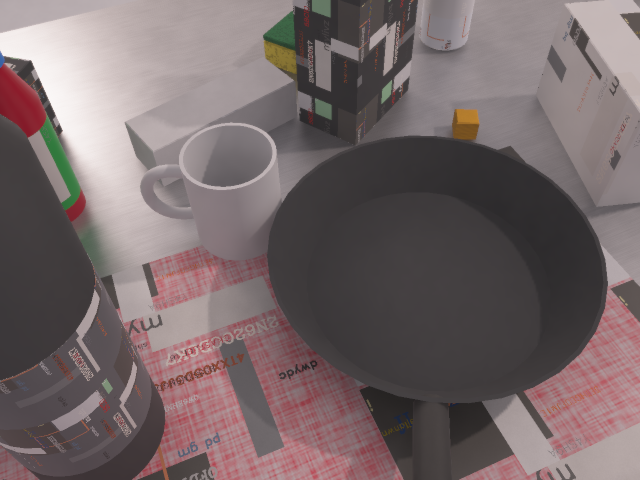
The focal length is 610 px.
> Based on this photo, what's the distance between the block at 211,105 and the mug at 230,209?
0.150 metres
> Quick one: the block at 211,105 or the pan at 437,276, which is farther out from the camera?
The block
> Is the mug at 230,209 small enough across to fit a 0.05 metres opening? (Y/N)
N
